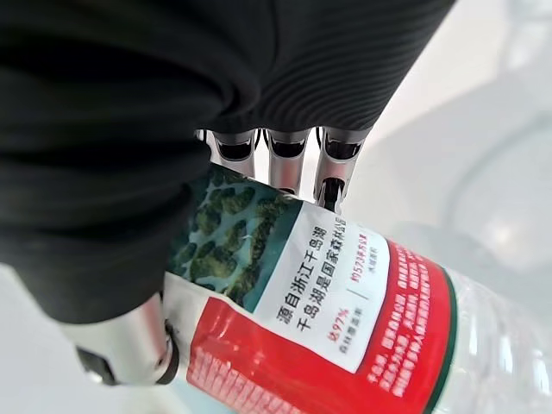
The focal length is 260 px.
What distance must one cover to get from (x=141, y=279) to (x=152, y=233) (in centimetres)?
1.5

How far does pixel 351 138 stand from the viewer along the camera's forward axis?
0.341 ft

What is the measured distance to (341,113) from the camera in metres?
0.080

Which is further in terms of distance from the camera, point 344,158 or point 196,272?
point 344,158

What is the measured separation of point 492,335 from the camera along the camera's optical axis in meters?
0.091

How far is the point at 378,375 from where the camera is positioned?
83 mm

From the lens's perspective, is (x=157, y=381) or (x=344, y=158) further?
(x=344, y=158)

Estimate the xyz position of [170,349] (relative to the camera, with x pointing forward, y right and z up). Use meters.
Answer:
(0.089, -0.034, -0.045)

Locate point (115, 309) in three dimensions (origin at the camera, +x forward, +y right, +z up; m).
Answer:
(0.067, -0.039, -0.023)

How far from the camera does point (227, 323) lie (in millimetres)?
87

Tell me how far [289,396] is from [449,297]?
0.222 ft

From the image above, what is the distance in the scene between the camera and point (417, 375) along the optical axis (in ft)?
0.272

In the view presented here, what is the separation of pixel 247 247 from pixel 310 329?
0.035 meters

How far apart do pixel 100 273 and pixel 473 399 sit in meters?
0.115

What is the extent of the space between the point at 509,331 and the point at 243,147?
13.1 cm

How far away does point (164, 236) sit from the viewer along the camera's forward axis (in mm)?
63

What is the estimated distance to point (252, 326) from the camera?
0.086 metres

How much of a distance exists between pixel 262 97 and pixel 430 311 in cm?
9.0

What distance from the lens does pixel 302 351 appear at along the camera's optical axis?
8.5 cm

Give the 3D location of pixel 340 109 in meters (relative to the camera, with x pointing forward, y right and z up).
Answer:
(0.078, 0.022, 0.033)
